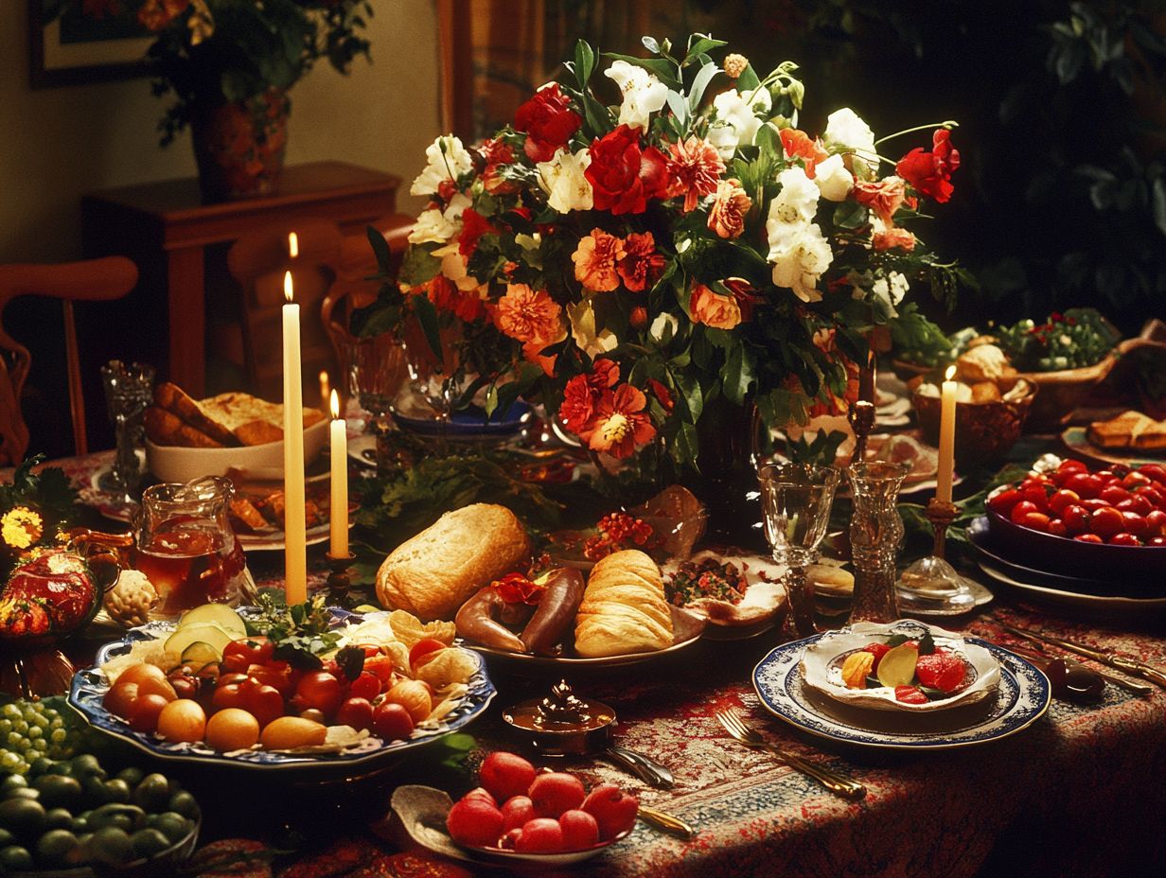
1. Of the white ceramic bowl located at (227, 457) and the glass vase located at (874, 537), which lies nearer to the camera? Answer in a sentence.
The glass vase sits closer.
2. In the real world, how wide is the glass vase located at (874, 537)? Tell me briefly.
Something like 0.05 m.
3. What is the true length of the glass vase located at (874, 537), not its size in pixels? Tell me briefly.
0.16 m or so.
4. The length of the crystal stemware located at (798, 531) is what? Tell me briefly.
Best guess, 0.17 m.
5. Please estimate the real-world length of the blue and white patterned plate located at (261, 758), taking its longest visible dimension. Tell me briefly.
0.34 m end to end.
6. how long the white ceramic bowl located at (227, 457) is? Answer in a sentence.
It comes to about 0.20 m.
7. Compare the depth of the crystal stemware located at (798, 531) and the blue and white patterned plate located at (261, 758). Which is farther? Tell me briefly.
the crystal stemware
